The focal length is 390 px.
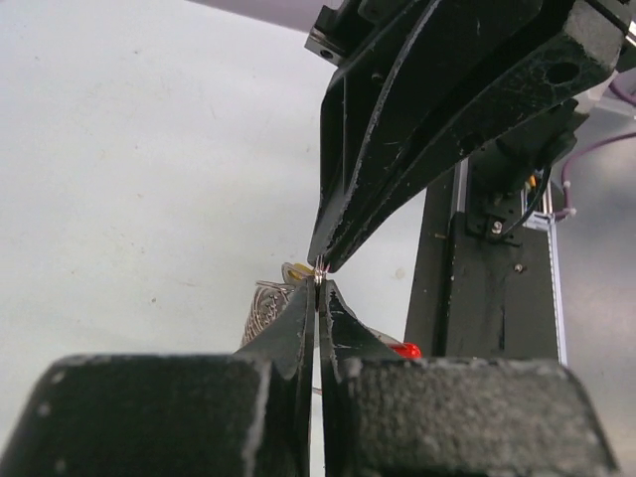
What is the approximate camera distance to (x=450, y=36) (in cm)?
10.6

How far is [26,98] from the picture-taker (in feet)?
1.597

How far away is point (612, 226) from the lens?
0.512 meters

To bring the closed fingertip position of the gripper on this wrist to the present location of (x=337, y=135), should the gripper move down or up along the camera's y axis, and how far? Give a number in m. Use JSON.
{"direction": "up", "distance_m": 0.064}

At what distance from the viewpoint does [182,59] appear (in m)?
0.573

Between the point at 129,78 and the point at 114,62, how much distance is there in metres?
0.042

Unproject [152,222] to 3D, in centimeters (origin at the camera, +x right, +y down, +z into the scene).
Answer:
(-18.3, -2.1, 41.8)

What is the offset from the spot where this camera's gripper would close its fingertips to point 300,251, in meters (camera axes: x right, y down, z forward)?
(-0.021, -0.007, 0.275)

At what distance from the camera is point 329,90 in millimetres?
169

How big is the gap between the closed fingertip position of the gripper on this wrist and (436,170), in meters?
0.062

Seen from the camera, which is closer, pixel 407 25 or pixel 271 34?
pixel 407 25

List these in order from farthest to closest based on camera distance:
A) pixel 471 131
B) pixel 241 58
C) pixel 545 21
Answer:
pixel 241 58 → pixel 471 131 → pixel 545 21

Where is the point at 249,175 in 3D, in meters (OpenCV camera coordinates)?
(-0.087, -0.081, 0.471)

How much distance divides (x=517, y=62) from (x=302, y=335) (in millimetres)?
96

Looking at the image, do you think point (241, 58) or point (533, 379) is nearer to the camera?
point (533, 379)

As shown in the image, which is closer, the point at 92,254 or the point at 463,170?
the point at 92,254

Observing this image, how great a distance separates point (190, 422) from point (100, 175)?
0.484 meters

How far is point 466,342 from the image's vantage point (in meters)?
0.393

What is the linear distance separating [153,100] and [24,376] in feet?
1.182

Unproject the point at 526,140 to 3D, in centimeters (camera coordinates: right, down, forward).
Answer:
(22.0, -10.8, 41.2)

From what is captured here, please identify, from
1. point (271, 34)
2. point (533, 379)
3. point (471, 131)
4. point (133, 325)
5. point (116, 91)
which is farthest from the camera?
point (271, 34)

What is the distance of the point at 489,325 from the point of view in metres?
0.407

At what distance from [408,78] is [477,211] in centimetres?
39.8

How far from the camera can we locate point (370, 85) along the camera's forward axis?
0.498ft

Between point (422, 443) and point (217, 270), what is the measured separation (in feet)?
1.264

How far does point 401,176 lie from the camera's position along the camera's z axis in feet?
0.458

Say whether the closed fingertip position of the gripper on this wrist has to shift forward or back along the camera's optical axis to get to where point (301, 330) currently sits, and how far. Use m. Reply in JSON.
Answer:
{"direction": "back", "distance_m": 0.054}
